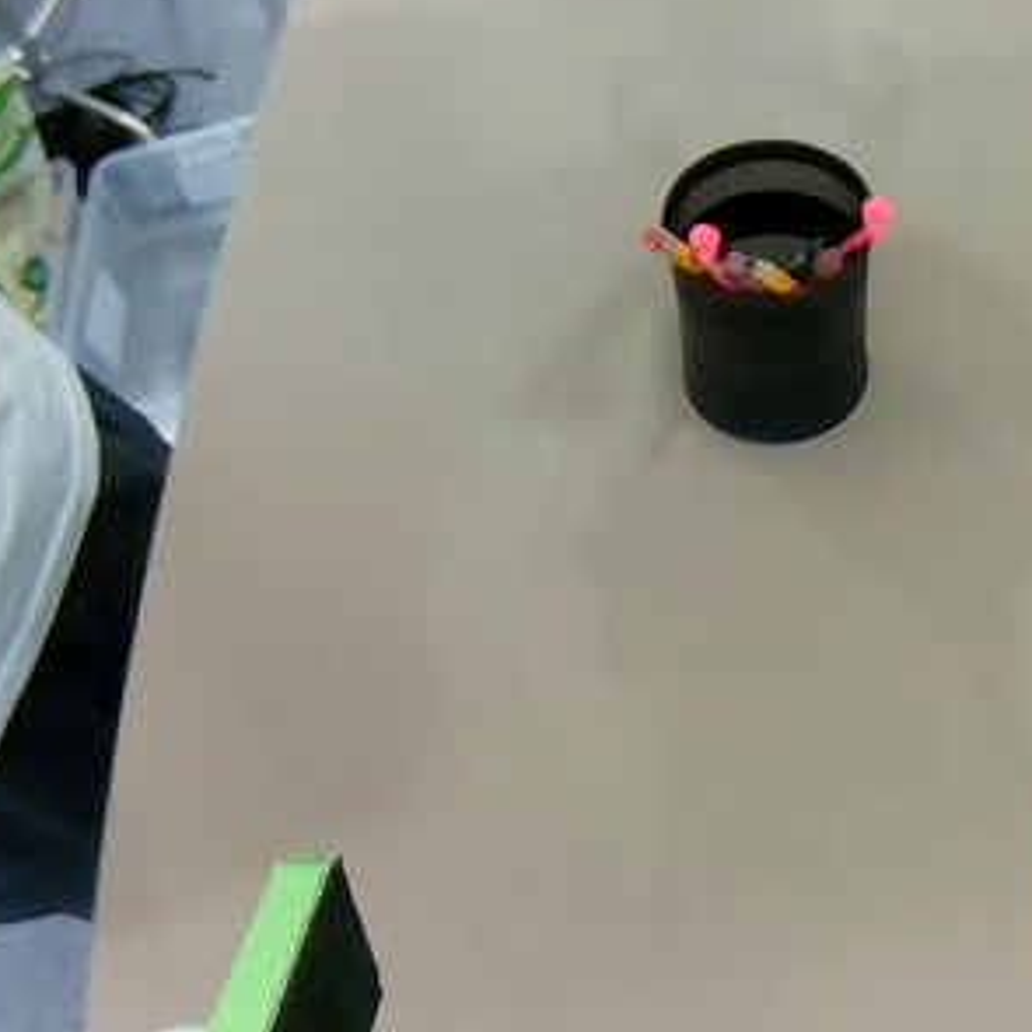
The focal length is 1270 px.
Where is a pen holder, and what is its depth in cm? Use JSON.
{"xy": [774, 362], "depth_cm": 49.0}
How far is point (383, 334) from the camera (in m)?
0.591
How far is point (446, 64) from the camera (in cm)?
68.7
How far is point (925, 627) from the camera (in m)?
0.492
